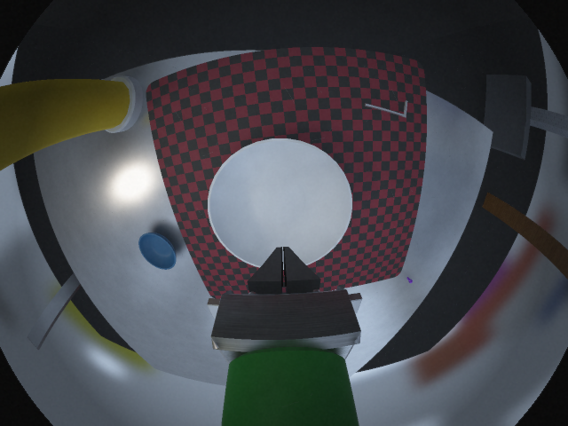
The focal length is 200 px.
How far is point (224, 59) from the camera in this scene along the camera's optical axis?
7.37 inches

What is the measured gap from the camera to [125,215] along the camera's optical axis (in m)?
0.280

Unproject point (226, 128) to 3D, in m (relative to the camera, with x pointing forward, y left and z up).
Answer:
(0.230, 0.074, 0.110)

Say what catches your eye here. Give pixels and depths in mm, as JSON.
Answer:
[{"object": "hex key", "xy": [388, 110], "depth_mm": 217}, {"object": "bowl", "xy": [280, 201], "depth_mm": 275}]

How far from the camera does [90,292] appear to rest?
0.404 m

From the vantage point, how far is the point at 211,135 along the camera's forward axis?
9.15 inches

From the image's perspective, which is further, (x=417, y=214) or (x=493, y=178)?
(x=493, y=178)

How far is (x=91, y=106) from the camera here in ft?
0.380

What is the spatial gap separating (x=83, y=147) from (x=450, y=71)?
2.043 metres

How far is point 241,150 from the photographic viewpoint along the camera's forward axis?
20.2 centimetres

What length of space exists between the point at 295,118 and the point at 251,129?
5.8 cm

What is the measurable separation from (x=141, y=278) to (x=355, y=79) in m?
0.558

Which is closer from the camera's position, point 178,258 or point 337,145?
point 337,145

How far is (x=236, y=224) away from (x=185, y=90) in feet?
0.665

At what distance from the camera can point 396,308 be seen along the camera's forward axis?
17.04 inches

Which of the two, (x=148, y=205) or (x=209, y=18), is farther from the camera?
(x=209, y=18)

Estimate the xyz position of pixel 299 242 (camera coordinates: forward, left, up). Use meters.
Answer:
(0.292, -0.023, -0.045)

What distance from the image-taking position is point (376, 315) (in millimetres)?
438
